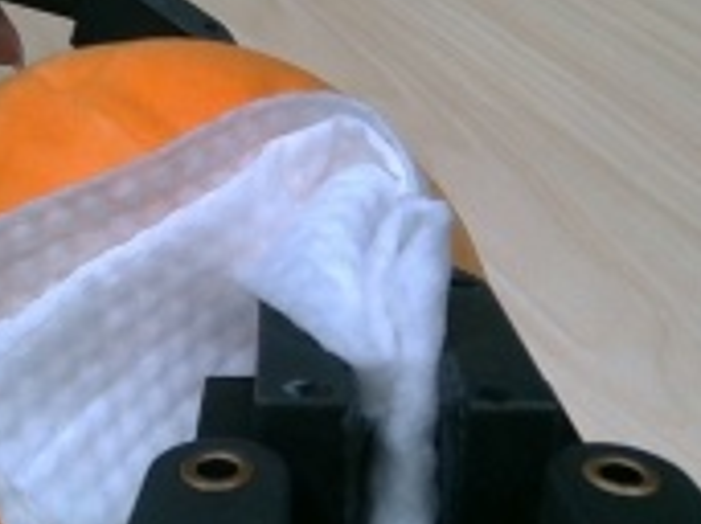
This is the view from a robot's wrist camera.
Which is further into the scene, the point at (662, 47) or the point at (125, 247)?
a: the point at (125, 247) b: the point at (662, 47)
b: the point at (662, 47)
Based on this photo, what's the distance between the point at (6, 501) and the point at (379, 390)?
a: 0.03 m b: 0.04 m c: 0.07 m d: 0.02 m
b: 0.04 m
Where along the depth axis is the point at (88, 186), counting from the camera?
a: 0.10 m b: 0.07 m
a: 0.10 m
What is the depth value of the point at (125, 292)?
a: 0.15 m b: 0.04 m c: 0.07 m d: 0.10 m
d: 0.10 m
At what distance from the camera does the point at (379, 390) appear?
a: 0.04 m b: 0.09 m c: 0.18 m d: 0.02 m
b: 0.09 m
